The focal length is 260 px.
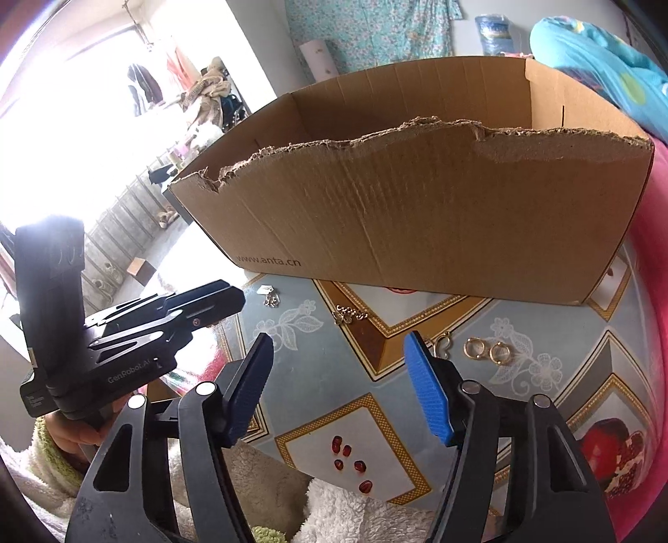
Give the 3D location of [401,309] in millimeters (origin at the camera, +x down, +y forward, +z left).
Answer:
(22, 162, -38)

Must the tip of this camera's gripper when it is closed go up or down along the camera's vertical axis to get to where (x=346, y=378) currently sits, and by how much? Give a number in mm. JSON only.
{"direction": "down", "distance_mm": 26}

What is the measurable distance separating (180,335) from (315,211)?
10.3 centimetres

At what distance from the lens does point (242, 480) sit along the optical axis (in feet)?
0.543

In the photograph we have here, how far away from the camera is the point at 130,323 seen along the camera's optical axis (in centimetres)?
14.1

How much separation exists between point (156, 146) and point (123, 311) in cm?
274.1

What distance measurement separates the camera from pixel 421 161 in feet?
0.286

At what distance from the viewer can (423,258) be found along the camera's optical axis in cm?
13.6

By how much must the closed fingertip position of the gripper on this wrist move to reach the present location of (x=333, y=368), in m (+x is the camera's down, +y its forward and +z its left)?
(0.022, 0.023, 0.006)

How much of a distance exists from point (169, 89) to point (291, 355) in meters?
2.731

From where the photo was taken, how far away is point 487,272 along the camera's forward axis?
0.407 ft

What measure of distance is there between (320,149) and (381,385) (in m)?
0.125

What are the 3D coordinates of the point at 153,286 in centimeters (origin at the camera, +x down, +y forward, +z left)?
(1.8, 30.5, 27.7)

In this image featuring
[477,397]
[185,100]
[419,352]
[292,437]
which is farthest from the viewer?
[185,100]

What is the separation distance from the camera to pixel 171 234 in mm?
1756

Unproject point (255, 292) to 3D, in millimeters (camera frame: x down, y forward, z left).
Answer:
(16, 220, 77)

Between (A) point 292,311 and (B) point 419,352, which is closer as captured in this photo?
(B) point 419,352

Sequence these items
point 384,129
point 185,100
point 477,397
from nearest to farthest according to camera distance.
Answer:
point 477,397 → point 384,129 → point 185,100

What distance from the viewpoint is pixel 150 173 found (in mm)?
1544

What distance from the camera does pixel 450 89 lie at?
20.8cm

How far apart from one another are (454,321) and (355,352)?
0.209 ft

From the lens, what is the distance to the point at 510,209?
0.087m

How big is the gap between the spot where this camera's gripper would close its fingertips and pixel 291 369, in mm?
54

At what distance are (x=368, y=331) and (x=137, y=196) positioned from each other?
8.826ft

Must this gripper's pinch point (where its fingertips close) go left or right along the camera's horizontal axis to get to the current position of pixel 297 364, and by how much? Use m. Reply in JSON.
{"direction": "left", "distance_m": 0.030}

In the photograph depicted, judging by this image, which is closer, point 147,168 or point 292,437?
point 292,437

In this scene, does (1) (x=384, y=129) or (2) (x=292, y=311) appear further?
(1) (x=384, y=129)
